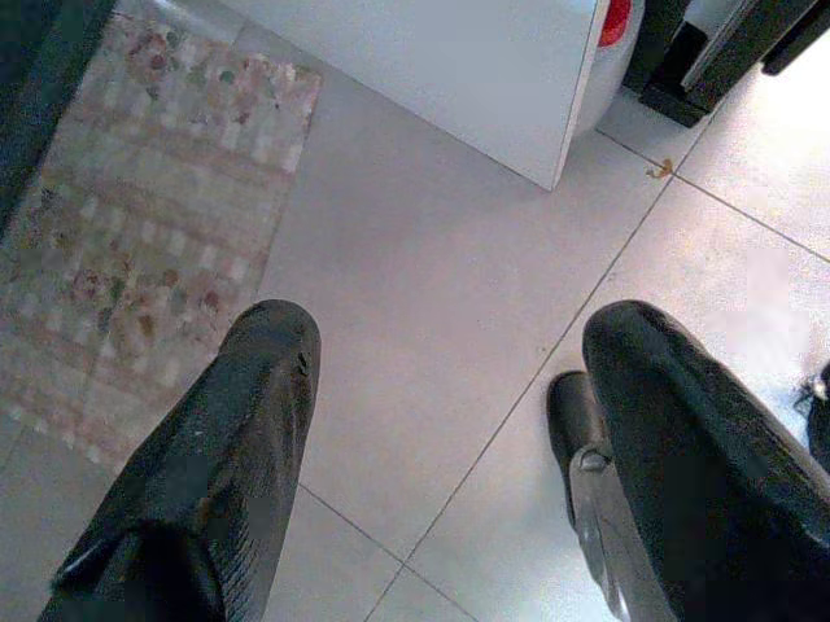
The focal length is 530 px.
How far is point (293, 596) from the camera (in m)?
0.679
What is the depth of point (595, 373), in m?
0.104
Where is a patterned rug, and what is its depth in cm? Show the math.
Pixel: (136, 242)
Edges: (47, 432), (234, 51)
Size in the image = sqrt((234 - 47)^2 + (432 - 51)^2) = 424 px
Real size: about 58.8 cm
Distance = focal length * real size / size in the image = 530 * 58.8 / 424 = 73.5 cm
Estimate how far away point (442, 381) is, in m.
0.637
